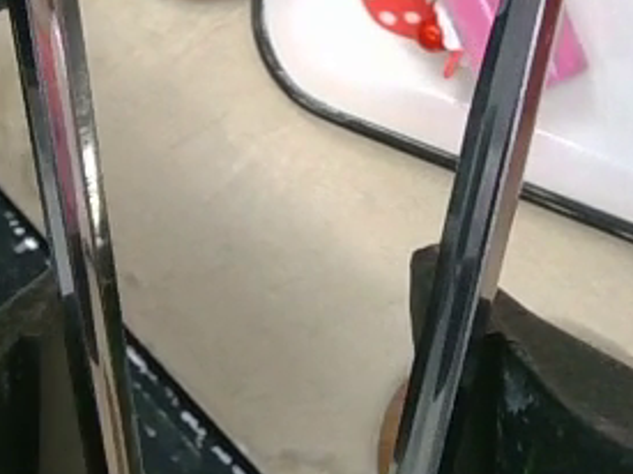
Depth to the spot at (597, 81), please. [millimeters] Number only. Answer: 314
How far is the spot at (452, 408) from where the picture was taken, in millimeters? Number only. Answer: 114
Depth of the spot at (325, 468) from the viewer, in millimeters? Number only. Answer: 381
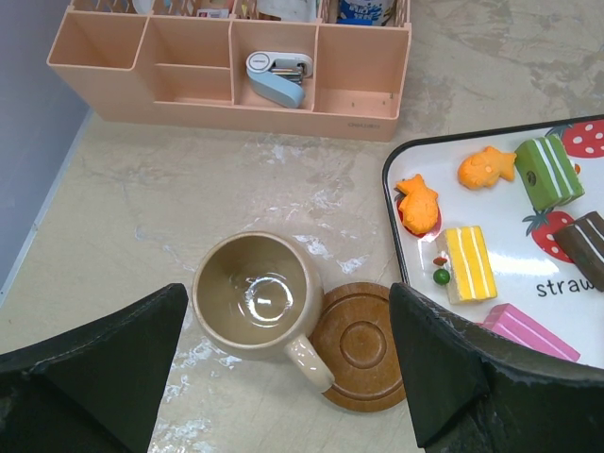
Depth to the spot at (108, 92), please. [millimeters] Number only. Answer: 360
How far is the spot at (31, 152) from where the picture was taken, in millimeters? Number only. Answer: 404
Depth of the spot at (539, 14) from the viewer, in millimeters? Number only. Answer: 429
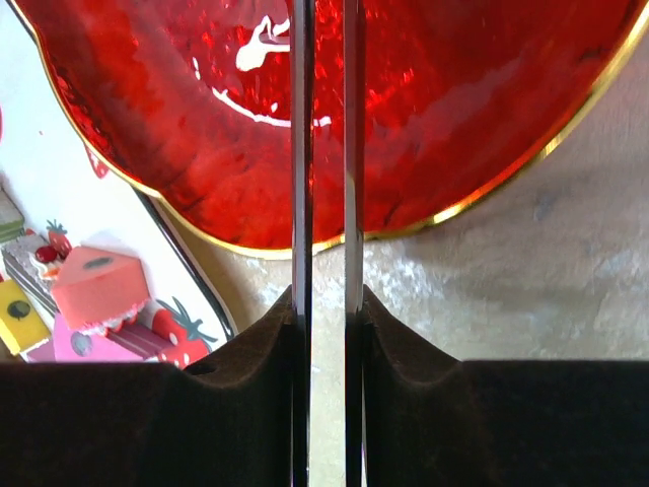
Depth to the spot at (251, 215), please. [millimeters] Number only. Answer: 155
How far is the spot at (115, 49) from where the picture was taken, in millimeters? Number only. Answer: 170
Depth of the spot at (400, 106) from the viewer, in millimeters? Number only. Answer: 132
